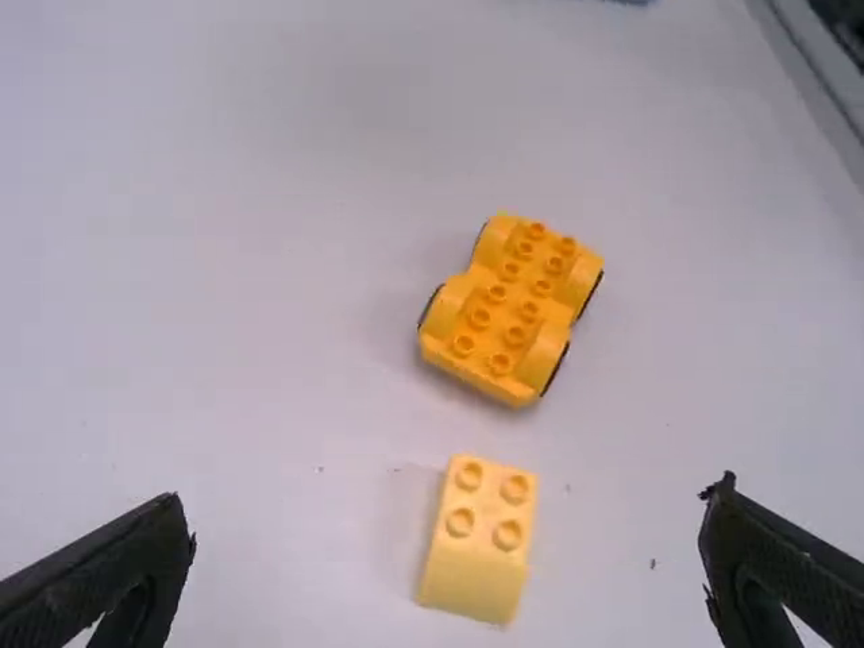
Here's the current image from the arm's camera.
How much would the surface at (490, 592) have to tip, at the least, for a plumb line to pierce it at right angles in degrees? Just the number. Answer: 51
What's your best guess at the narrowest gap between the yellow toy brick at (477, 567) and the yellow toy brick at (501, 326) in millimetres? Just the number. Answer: 29
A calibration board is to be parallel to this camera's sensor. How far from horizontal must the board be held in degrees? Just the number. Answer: 36
